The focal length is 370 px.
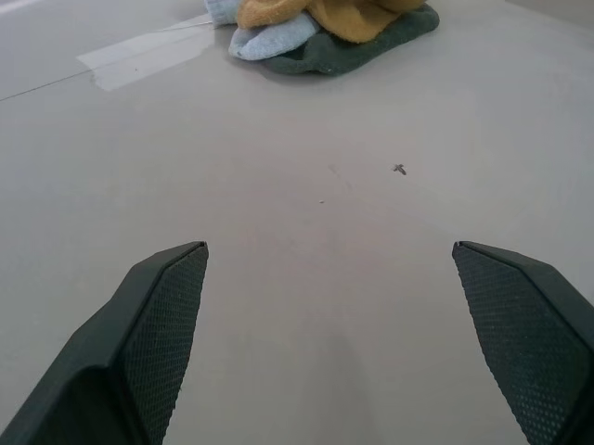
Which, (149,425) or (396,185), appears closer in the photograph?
(149,425)

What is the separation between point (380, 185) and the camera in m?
0.215

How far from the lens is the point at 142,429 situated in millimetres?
62

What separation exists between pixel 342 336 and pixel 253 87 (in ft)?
0.656

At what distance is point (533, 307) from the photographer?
69 mm

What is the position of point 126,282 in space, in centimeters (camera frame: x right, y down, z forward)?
(-3.4, 1.2, 7.2)

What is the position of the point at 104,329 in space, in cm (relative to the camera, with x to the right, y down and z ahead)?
(-3.2, 1.8, 6.1)

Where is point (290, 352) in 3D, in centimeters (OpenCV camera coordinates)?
(-0.3, 5.1, 14.5)

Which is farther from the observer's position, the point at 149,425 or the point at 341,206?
the point at 341,206

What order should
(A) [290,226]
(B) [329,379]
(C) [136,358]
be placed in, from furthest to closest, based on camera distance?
(A) [290,226]
(B) [329,379]
(C) [136,358]

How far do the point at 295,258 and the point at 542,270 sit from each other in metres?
0.118

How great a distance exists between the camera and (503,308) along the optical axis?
79mm

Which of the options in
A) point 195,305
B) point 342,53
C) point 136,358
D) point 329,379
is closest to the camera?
point 136,358

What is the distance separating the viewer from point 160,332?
0.069m

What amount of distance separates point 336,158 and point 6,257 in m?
0.185

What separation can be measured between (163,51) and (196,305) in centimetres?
28.3

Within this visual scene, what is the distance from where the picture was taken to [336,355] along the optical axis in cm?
14.4

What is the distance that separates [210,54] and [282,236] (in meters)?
0.198

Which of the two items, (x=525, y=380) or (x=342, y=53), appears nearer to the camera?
(x=525, y=380)

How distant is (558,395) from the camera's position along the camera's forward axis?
0.062 metres

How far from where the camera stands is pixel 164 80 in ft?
0.915

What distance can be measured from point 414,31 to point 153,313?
1.127 feet

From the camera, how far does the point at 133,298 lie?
6.7 cm
